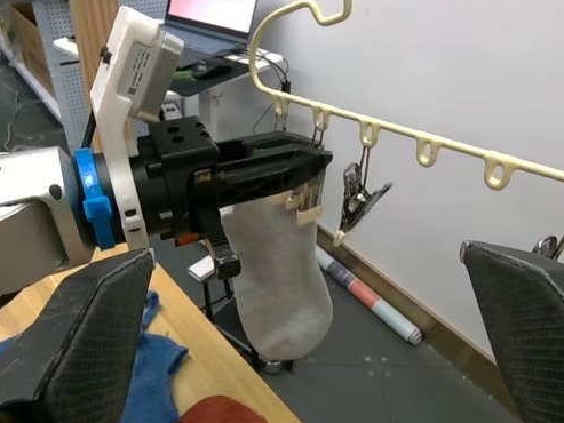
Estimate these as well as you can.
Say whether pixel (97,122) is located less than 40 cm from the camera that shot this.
Yes
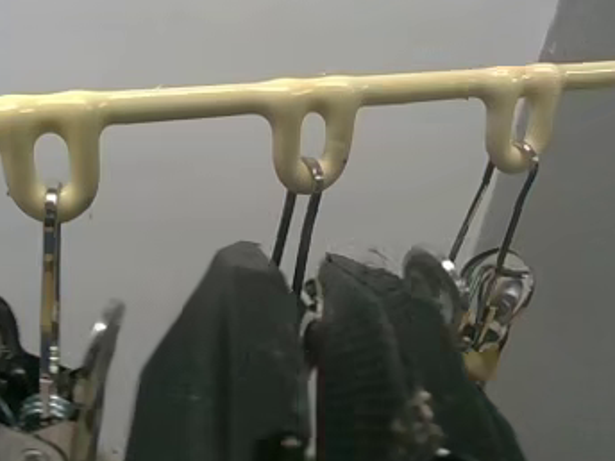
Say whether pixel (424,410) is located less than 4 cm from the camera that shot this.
No
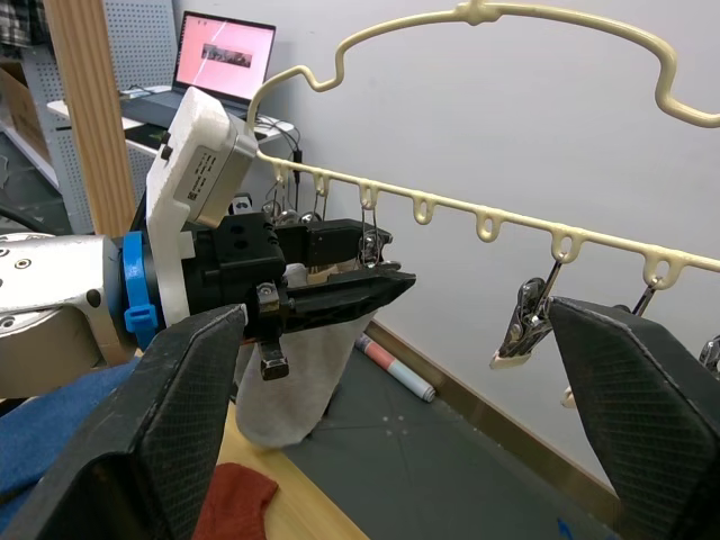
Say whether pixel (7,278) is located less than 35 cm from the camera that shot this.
Yes
